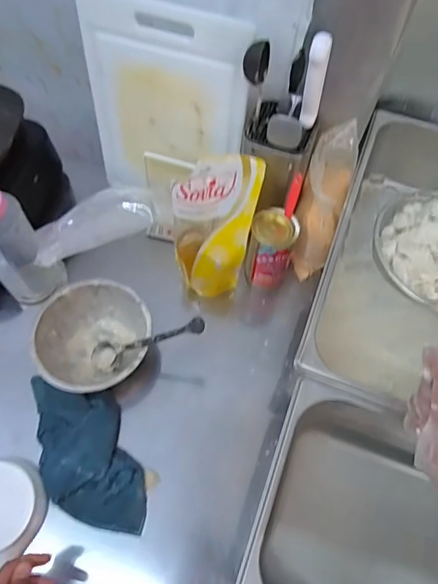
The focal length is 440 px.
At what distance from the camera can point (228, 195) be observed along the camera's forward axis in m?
0.646

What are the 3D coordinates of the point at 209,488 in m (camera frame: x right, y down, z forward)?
(-0.014, 0.294, 0.669)

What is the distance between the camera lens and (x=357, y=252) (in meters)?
0.811

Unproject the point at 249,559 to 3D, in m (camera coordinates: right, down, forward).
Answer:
(0.032, 0.282, 0.472)

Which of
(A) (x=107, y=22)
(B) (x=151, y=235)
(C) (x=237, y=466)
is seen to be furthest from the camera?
(B) (x=151, y=235)

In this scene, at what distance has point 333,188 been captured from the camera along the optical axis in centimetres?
68.2

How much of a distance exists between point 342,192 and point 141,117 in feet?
1.110

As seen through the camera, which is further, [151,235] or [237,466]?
[151,235]

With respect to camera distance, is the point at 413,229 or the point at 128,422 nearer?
the point at 413,229

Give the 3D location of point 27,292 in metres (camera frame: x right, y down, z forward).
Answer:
(-0.328, 0.001, 0.763)

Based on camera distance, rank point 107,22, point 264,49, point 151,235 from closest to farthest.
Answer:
1. point 264,49
2. point 107,22
3. point 151,235

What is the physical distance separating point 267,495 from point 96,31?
0.639 metres

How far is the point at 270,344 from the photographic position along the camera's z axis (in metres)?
0.740

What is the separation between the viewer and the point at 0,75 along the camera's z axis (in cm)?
102.8

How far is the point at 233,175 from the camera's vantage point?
2.062ft

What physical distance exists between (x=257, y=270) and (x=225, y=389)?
0.205 m

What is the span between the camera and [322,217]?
662mm

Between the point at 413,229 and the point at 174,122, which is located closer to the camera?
the point at 413,229

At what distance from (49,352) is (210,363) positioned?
0.256 metres

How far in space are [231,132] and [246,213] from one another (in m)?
0.135

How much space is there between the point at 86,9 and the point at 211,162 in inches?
10.29

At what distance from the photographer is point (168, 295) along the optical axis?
0.848 m

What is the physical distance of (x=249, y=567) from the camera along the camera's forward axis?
18.43 inches
